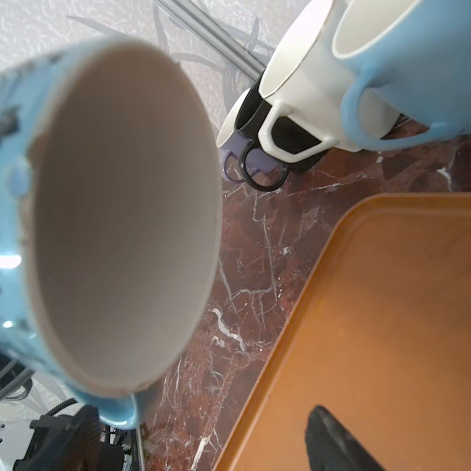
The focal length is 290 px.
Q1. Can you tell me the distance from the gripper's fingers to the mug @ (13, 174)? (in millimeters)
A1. 84 mm.

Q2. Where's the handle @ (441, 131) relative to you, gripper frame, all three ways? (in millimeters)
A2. 163 mm right; 71 mm up; 139 mm forward.

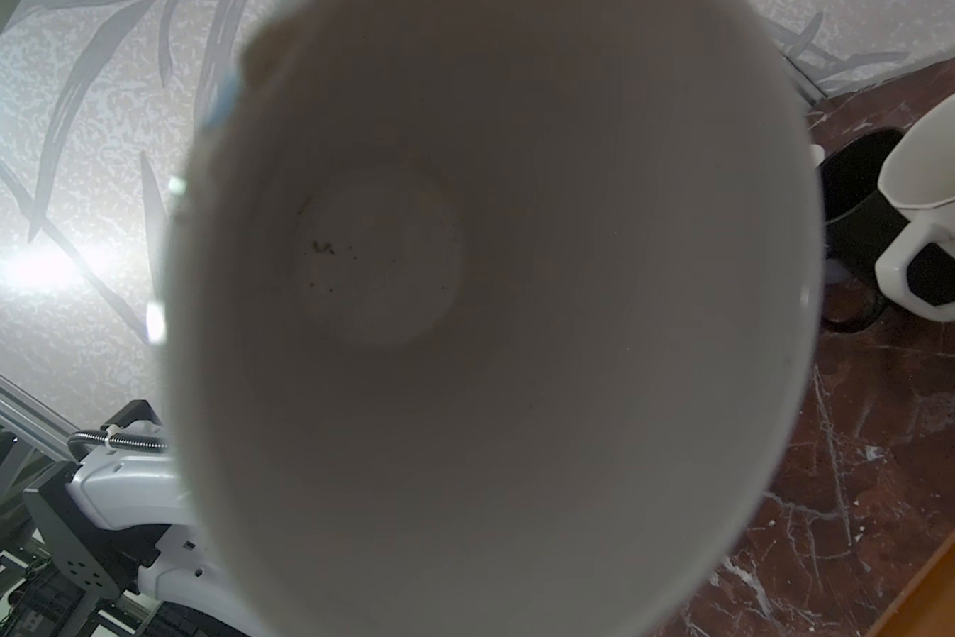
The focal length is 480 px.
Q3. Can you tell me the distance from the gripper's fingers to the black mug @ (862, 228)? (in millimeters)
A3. 335 mm.

